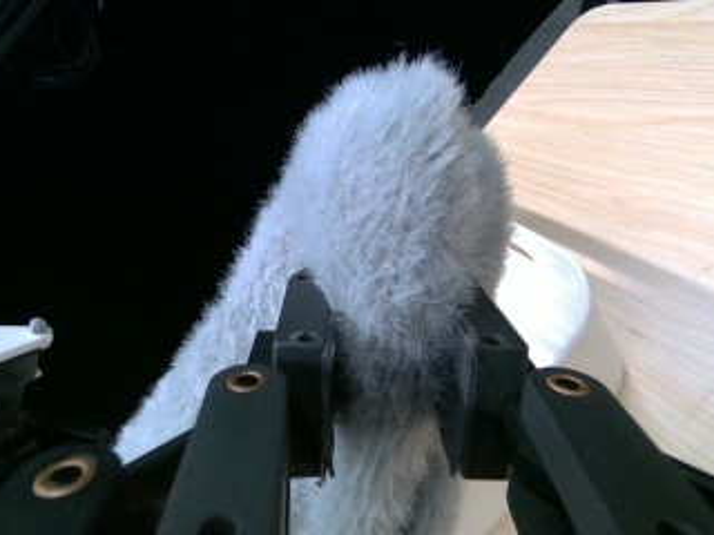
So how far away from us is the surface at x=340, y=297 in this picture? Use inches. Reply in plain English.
The range from the camera to the surface at x=340, y=297 is 3.6 inches.
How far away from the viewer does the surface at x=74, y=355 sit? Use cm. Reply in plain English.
Relative to the camera, the surface at x=74, y=355 sits at a depth of 91.4 centimeters.
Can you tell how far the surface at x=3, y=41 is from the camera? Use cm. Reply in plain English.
The surface at x=3, y=41 sits 66.1 centimeters from the camera.
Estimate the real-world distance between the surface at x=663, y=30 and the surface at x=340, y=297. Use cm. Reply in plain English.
The vector from the surface at x=663, y=30 to the surface at x=340, y=297 has a length of 44.2 centimeters.
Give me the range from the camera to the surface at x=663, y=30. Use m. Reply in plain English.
From the viewpoint of this photo, the surface at x=663, y=30 is 0.401 meters away.
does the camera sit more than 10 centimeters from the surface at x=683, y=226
yes
